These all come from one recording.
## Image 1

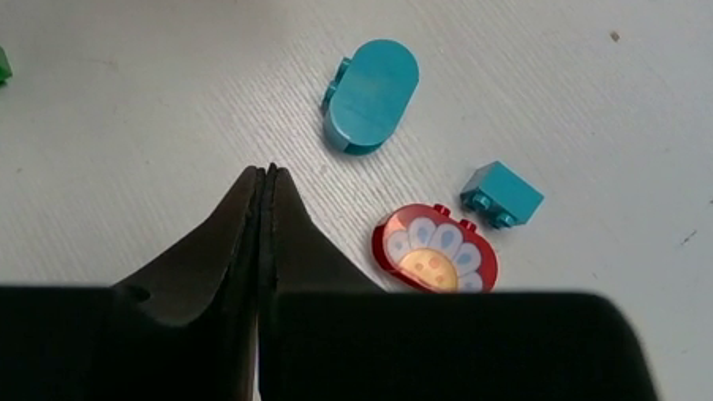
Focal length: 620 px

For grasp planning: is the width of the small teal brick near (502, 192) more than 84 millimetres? No
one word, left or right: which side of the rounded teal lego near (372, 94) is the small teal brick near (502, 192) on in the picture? right
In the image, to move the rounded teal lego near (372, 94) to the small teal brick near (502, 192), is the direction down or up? down
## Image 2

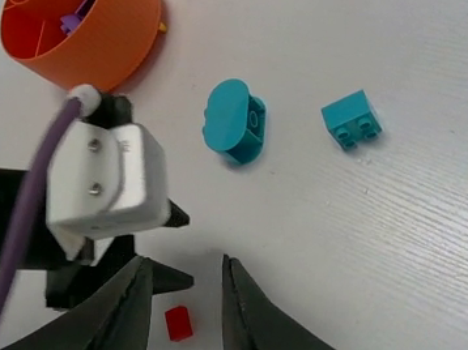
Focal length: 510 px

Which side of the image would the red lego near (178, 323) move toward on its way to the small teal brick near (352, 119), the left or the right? right
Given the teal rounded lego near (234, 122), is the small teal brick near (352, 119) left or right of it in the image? right
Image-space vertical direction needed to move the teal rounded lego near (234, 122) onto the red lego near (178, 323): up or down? down
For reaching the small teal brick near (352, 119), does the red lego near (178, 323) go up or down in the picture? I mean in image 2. up
